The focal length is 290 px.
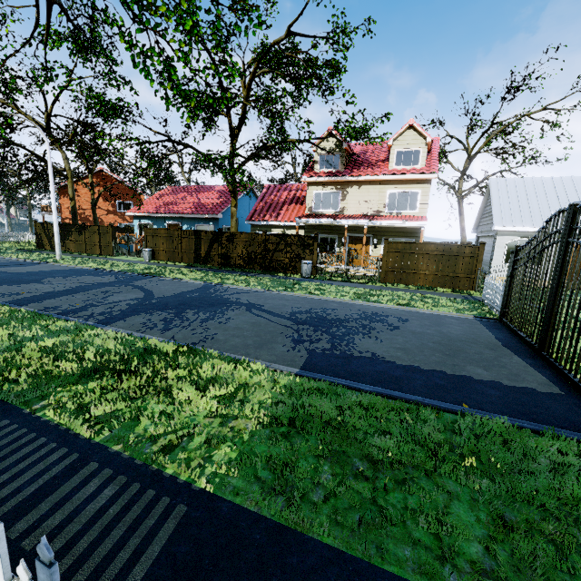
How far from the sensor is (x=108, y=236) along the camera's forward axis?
923 inches

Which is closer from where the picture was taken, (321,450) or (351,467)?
(351,467)

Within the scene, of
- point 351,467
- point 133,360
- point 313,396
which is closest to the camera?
point 351,467

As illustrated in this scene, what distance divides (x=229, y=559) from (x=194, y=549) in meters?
0.28

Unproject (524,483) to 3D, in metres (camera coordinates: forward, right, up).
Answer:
(2.96, 2.38, -1.97)

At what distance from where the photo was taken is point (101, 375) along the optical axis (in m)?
4.88

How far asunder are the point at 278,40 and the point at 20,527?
18.3 m

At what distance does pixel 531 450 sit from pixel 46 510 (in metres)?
5.15

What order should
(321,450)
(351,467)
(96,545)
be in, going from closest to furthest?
1. (96,545)
2. (351,467)
3. (321,450)

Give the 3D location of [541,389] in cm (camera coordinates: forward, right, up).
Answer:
(528, 456, -181)

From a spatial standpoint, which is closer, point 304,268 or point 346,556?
point 346,556

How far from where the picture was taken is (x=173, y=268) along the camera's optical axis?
735 inches

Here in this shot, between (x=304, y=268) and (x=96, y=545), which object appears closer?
(x=96, y=545)

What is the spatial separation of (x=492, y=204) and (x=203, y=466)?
21192 mm

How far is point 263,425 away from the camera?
3.81 m

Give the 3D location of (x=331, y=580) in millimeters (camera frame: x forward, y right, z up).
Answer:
(2080, 296, -2077)

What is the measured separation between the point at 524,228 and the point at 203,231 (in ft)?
63.6

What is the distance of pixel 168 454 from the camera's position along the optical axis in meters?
3.19

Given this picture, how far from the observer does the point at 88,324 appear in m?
7.50

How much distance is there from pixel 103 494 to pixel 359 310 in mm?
8900

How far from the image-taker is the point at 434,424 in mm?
4004

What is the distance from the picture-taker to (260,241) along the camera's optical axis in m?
18.4

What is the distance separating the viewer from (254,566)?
2.14m
